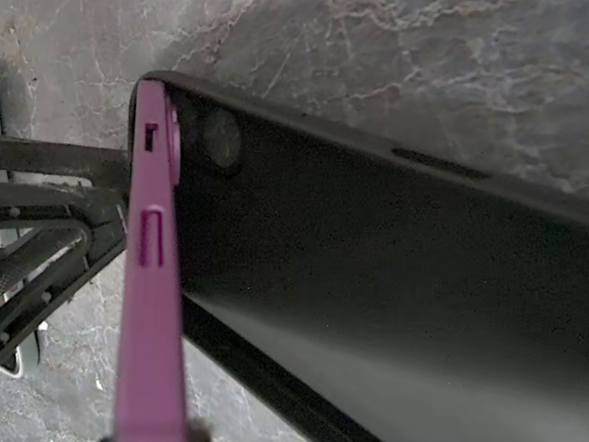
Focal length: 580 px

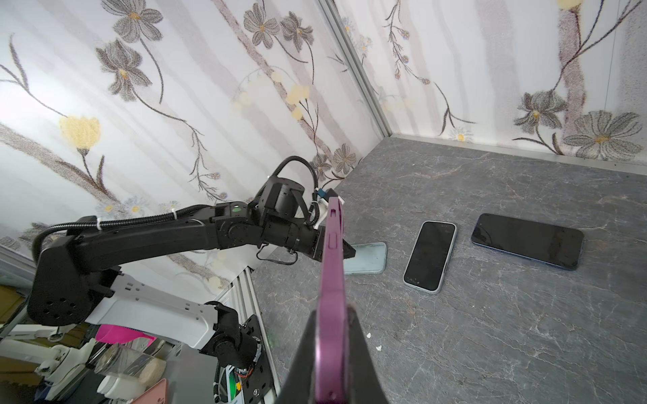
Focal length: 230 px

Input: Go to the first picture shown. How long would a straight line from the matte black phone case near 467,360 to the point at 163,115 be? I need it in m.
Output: They're about 0.083 m apart.
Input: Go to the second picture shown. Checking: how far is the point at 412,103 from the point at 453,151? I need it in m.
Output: Estimated: 0.205 m.
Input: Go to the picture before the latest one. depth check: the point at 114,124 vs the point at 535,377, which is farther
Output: The point at 114,124 is further.
